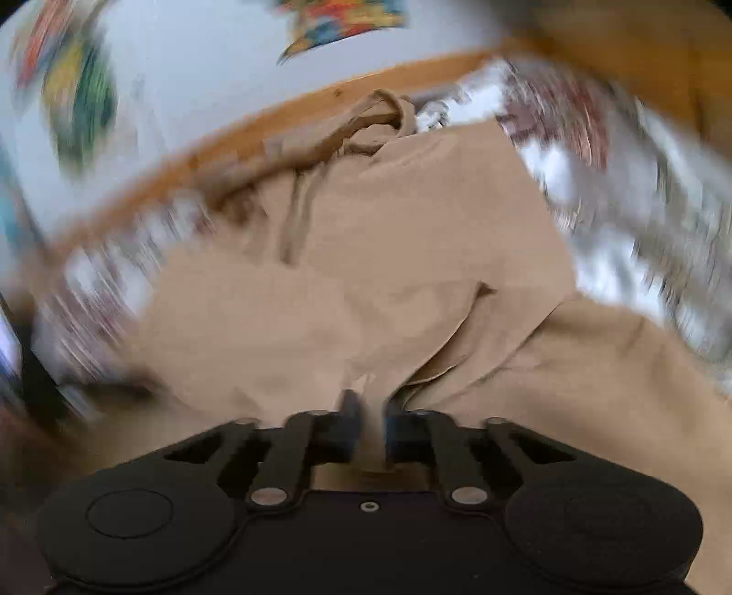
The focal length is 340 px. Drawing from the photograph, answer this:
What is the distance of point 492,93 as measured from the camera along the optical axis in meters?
0.330

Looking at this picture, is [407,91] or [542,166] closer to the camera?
[542,166]

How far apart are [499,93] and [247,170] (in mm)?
354

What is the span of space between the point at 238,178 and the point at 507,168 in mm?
364

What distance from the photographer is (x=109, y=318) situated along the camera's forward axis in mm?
411

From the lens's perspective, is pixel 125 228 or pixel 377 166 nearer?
pixel 377 166

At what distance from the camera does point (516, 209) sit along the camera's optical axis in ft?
0.791

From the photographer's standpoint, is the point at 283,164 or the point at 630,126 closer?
the point at 630,126

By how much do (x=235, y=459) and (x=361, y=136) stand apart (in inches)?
16.61

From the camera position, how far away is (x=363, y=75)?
0.452m

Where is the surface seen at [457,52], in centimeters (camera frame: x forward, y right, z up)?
(42.2, 14.2, 43.1)

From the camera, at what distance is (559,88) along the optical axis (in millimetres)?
284

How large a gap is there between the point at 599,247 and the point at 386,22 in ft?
1.791

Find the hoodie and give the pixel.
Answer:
(366,256)

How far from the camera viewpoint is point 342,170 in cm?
38.1

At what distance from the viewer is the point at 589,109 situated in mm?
268

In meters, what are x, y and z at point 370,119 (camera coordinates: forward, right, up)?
(0.406, 0.000, 0.264)

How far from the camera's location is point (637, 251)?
16.6 centimetres
